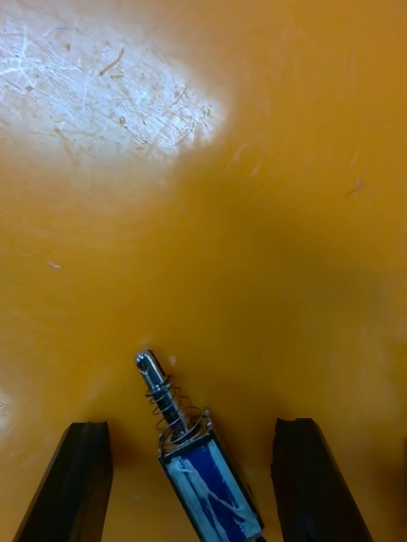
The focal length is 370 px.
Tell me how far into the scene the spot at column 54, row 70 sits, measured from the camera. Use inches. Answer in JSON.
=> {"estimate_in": 3.4}
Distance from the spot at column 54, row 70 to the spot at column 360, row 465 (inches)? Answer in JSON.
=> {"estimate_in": 5.3}
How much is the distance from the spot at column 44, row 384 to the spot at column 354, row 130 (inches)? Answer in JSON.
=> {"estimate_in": 4.2}
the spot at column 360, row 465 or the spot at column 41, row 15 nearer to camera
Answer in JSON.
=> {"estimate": "spot at column 41, row 15"}
